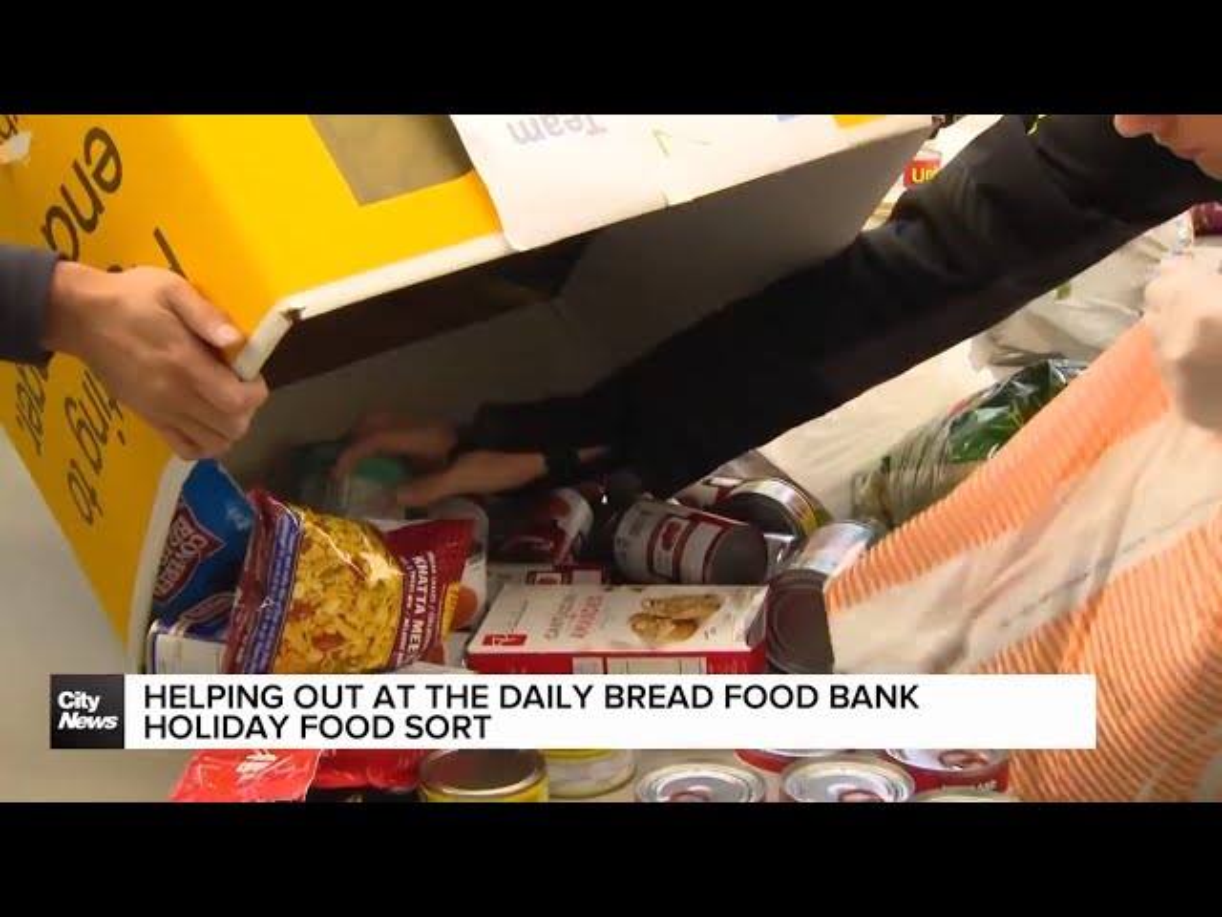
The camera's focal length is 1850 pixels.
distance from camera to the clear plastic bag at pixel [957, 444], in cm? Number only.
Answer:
124.6
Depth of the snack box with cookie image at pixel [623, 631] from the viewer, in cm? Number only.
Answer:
121.8
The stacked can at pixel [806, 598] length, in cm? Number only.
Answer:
10.7
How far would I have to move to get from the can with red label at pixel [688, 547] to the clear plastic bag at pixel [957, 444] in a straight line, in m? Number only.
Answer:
0.203
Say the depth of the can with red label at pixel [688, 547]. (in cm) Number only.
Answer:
130.9
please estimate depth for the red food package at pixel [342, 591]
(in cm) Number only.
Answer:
115.5
